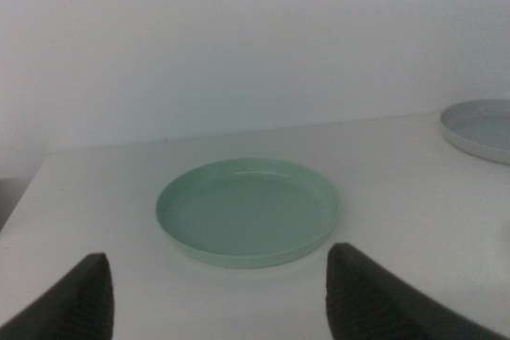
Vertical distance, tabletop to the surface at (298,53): 117 millimetres
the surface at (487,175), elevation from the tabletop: 0 millimetres
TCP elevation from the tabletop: 168 millimetres
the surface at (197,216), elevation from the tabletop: 0 millimetres
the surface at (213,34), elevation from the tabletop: 155 millimetres
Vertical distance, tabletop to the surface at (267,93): 62 millimetres
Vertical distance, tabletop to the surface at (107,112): 59 millimetres
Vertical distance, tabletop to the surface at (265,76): 88 millimetres
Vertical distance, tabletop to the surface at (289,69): 94 millimetres
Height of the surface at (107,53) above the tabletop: 144 millimetres
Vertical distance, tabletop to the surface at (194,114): 41 millimetres
